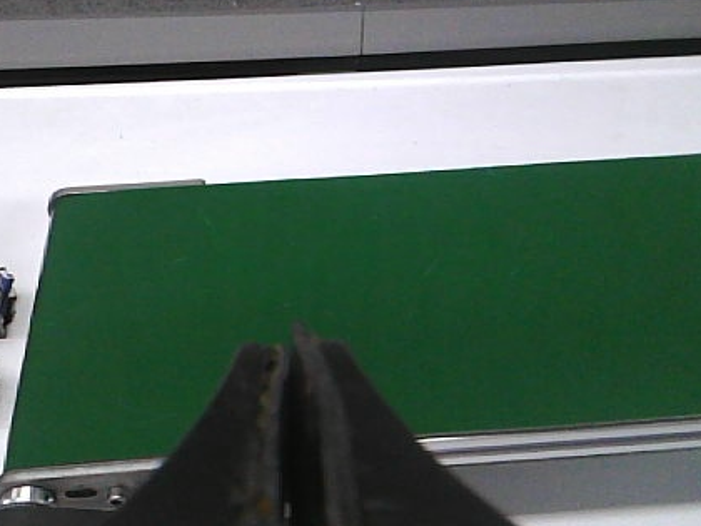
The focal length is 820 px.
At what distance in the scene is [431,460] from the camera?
8.5 centimetres

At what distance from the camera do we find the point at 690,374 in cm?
34.9

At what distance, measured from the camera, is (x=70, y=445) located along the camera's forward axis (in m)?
0.313

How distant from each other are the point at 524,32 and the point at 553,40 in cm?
2.5

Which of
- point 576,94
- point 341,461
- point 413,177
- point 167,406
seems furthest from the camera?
point 576,94

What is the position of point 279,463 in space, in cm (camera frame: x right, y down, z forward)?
(-0.8, 2.3, 9.4)

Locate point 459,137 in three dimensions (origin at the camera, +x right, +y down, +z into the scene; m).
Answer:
(0.073, -0.084, 0.549)

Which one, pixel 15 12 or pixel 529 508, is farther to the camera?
pixel 15 12

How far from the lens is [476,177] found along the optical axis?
422mm

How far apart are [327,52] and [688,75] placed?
10.12 inches

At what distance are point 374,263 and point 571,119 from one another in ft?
0.814

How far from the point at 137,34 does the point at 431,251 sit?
29.6 cm

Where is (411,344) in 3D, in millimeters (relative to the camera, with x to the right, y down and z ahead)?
(25, 34, 353)

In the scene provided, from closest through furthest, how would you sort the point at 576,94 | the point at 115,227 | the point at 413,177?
the point at 115,227 < the point at 413,177 < the point at 576,94

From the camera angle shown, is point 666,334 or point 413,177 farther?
point 413,177

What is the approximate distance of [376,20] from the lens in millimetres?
571

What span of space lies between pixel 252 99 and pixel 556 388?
0.319 meters

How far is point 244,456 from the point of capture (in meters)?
0.084

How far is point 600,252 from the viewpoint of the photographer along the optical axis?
0.392m

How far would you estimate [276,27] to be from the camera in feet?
1.854

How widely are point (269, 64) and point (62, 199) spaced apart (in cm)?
23.7

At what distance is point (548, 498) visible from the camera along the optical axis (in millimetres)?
381

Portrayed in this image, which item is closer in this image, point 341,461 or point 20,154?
point 341,461
